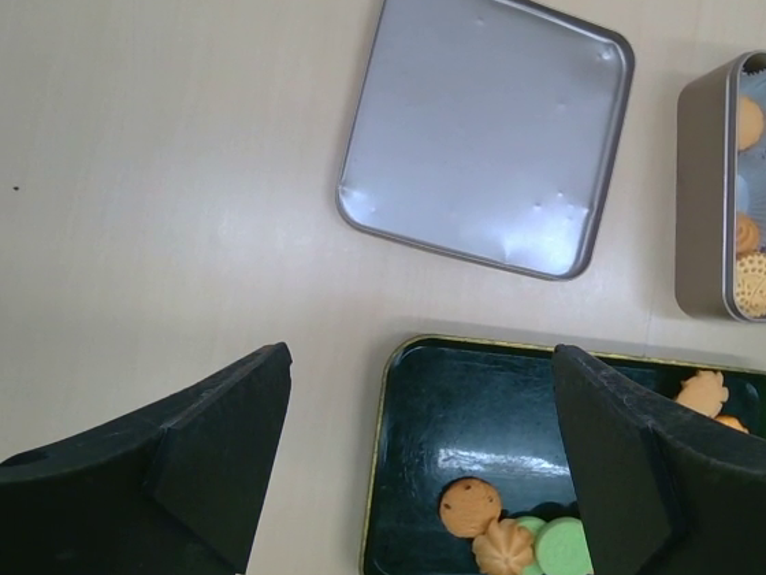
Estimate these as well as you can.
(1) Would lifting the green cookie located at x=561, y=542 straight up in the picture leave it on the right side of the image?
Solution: yes
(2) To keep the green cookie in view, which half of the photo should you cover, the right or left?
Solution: left
